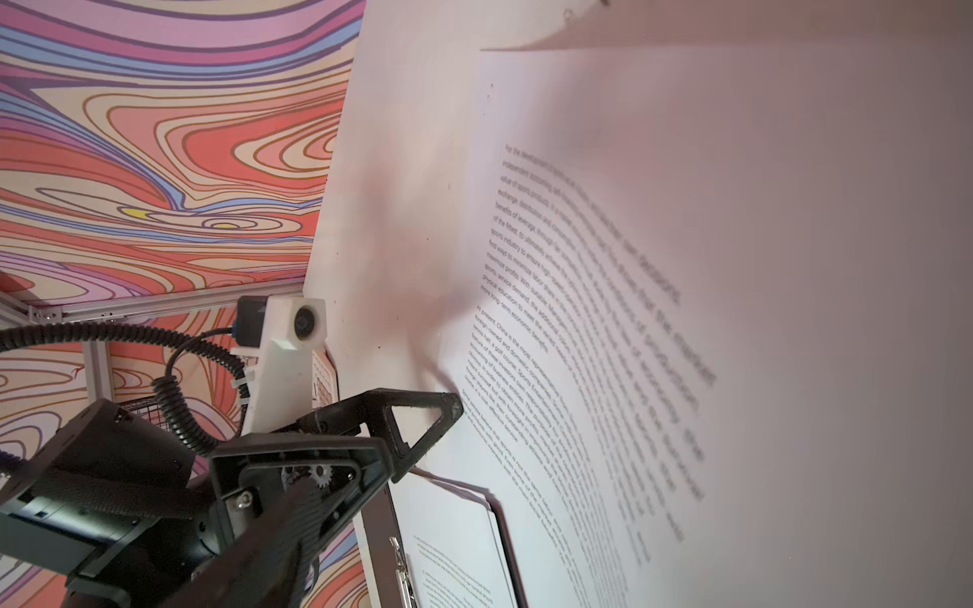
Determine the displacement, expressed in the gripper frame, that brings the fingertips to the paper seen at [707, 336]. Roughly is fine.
Right 7cm, then up 3cm, then forward 3cm
